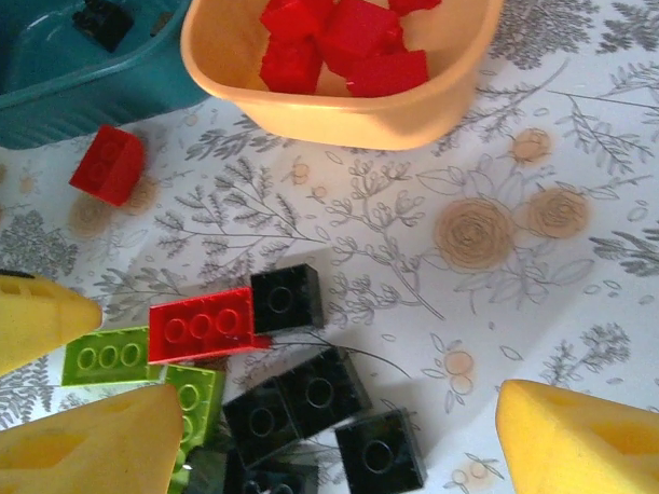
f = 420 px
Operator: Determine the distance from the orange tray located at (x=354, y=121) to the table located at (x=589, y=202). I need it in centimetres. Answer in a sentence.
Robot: It's about 12.1 cm.
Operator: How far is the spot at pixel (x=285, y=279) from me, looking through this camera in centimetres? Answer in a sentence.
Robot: It's 21.6 cm away.
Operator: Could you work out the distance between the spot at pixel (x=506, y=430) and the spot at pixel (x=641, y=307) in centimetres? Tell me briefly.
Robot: Best guess: 13.9 cm.
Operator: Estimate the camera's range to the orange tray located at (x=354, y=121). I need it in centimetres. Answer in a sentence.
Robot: The depth is 19.9 cm.
